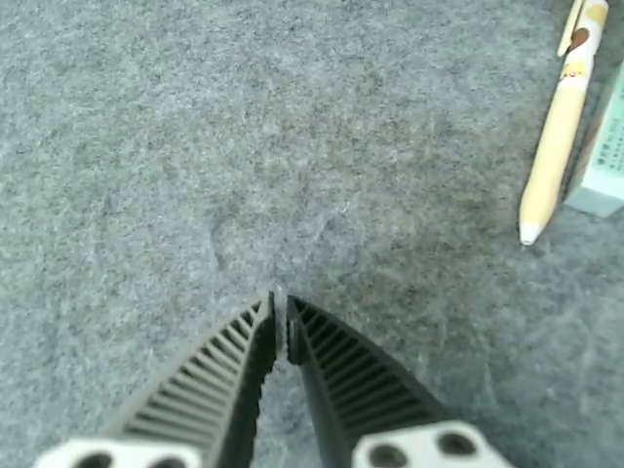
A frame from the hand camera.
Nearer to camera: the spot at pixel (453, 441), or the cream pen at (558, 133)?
the spot at pixel (453, 441)
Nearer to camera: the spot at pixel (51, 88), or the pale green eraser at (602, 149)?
the pale green eraser at (602, 149)
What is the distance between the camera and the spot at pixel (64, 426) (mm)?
roughly 160 millimetres
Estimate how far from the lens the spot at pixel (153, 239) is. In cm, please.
roughly 18.3 centimetres
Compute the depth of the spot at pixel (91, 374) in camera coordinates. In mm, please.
roughly 166 millimetres
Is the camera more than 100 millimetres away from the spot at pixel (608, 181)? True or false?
true
